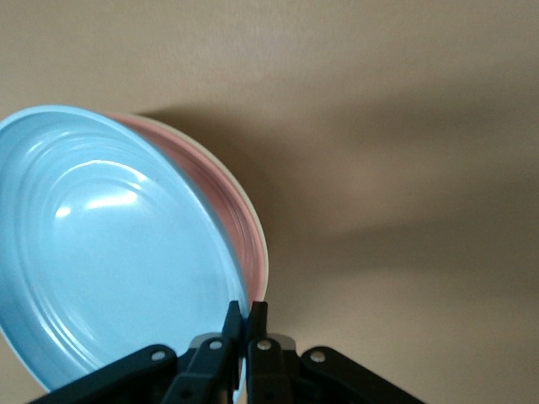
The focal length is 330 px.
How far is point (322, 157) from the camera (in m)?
0.208
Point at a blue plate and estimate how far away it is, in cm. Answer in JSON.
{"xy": [117, 252], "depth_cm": 18.5}
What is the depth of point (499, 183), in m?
0.192
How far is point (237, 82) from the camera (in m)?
0.203
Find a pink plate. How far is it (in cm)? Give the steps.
Position in the image: (226, 198)
Edges: (150, 119), (268, 276)
Apparent size = sqrt((268 - 150)^2 + (276 - 119)^2) = 196 px
Physical size: about 12.8 cm
Distance = focal length * physical size / apparent size = 330 * 12.8 / 196 = 21.6 cm
